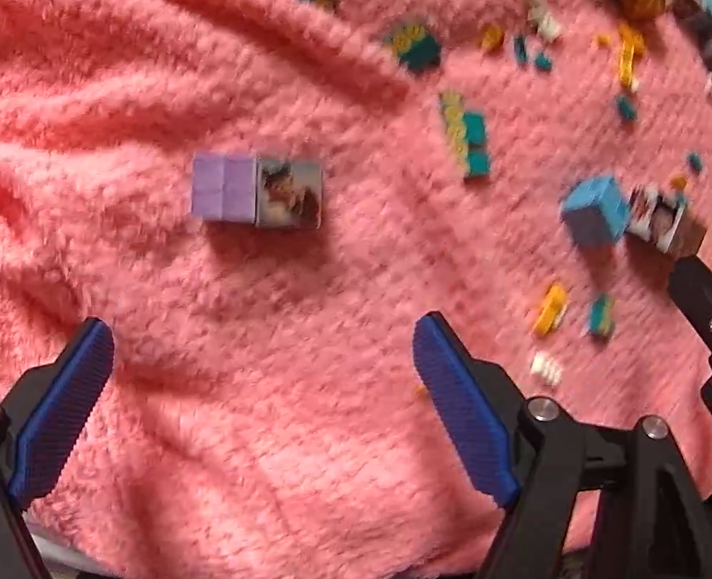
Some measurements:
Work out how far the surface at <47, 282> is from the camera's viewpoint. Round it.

4 inches or so.

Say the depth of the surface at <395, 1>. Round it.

5 inches, roughly.

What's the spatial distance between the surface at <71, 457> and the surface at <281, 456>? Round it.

They're about 3 inches apart.

